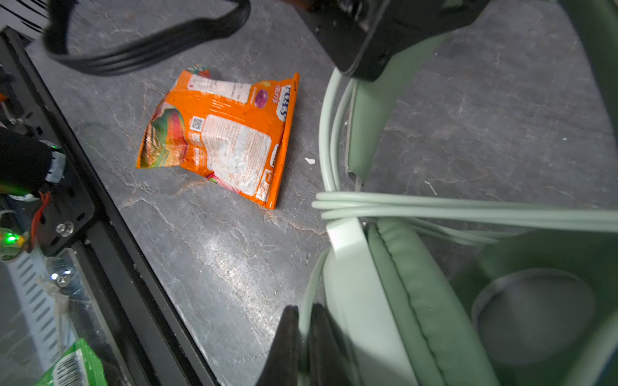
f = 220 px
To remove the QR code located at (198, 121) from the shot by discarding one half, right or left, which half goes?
left
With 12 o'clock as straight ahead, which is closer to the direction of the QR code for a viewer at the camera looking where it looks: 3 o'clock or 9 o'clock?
9 o'clock
